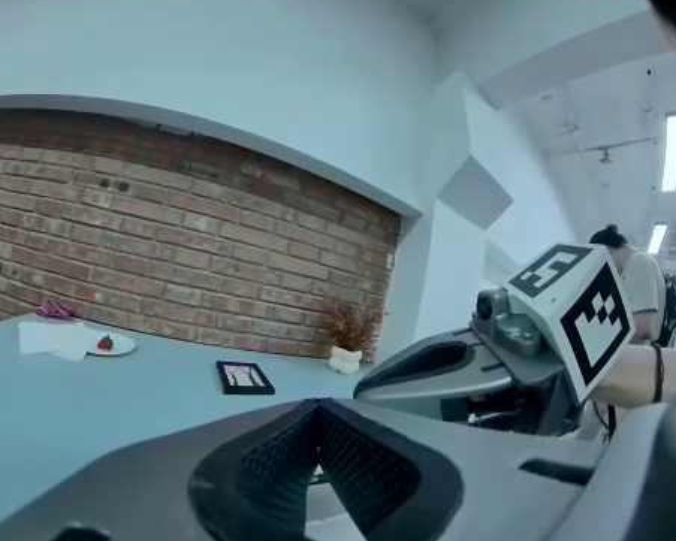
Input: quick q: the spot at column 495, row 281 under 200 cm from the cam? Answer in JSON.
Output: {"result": true}
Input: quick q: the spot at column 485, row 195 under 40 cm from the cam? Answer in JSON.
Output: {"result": false}
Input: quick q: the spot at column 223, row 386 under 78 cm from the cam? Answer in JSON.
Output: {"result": true}
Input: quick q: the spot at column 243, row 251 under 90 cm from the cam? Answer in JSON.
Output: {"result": true}
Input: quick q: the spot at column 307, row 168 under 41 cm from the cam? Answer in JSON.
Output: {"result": false}
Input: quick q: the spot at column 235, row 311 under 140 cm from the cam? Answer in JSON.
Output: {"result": true}
